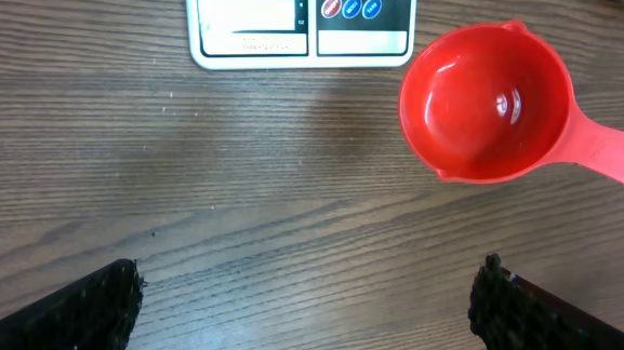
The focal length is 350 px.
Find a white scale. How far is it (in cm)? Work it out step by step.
Position in the image: (307, 14)
Edge pixels: (188, 15), (414, 15)
Apparent span = 414 - 188 = 226 px
True span ≈ 14.9 cm
Depth = focal length · true span / apparent span = 350 · 14.9 / 226 = 23.1 cm
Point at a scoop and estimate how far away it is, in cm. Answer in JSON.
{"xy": [495, 122], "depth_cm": 15.6}
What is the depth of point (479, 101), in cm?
15.6
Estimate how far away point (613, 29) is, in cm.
32.0
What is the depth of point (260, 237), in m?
0.254
